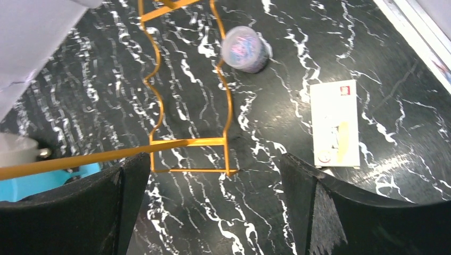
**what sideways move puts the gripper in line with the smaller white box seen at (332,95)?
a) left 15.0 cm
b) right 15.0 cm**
b)

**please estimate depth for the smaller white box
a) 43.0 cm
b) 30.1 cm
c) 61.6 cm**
b)

